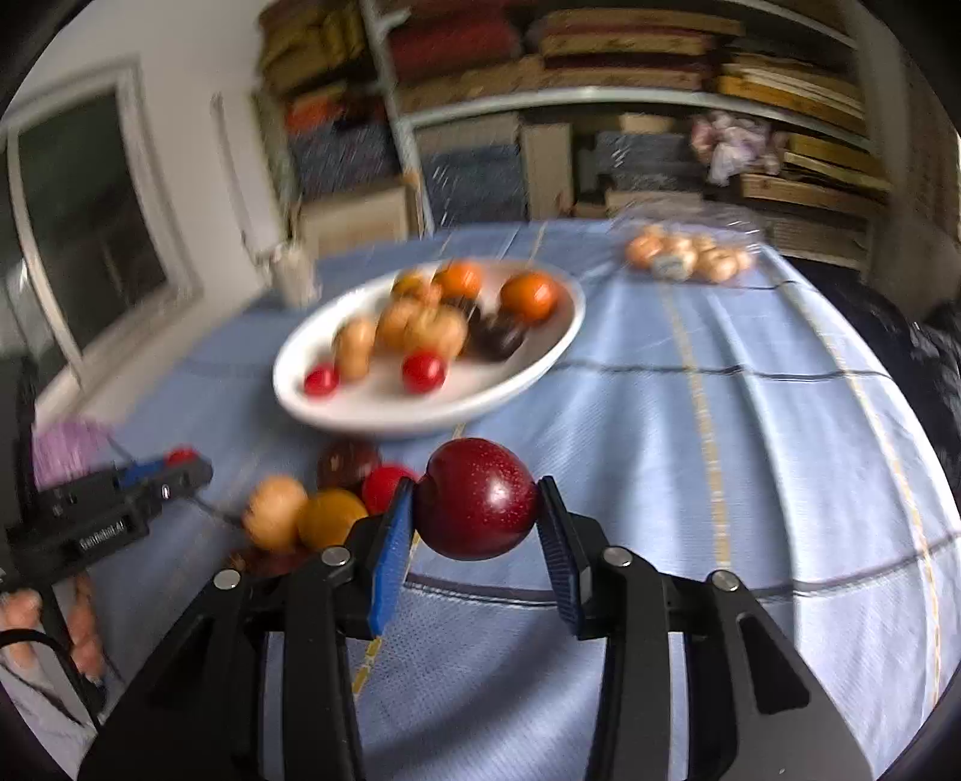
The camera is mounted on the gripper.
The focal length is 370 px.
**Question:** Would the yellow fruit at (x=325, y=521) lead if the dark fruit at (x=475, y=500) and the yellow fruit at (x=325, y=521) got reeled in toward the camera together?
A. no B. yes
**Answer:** A

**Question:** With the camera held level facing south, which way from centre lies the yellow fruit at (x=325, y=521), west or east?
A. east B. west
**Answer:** A

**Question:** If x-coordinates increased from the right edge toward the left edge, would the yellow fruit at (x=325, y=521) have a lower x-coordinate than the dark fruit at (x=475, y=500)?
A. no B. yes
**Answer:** A

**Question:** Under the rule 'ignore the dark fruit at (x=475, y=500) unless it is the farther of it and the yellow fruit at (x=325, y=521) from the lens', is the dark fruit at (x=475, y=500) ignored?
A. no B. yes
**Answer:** B

